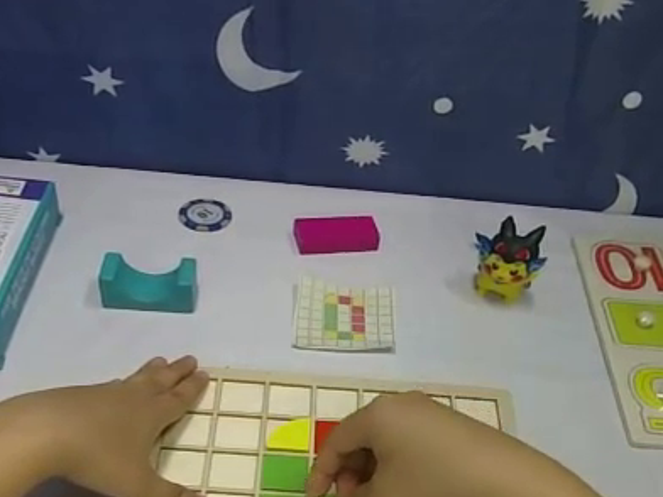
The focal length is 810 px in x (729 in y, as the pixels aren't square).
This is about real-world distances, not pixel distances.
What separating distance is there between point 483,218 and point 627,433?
0.788ft

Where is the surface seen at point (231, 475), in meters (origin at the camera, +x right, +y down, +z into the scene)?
(-0.056, 0.140, 0.437)

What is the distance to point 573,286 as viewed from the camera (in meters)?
0.610

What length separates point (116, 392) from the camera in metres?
0.402

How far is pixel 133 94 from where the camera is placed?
2.033 ft

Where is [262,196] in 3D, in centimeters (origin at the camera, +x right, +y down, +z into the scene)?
(-5.5, -4.4, 66.2)

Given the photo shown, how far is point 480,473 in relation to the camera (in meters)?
0.334

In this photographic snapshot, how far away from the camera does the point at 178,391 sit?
463 millimetres

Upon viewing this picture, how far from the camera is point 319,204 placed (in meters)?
0.660

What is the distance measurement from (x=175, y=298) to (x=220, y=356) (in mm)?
57

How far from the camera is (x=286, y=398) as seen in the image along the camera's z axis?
49.0 centimetres

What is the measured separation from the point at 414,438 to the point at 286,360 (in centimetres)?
18.1

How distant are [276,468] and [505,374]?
176 mm

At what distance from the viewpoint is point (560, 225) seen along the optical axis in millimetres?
673

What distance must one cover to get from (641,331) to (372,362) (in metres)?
0.197

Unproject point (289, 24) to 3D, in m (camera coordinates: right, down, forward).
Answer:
(-0.028, -0.162, 0.579)

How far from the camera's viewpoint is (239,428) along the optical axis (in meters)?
0.467
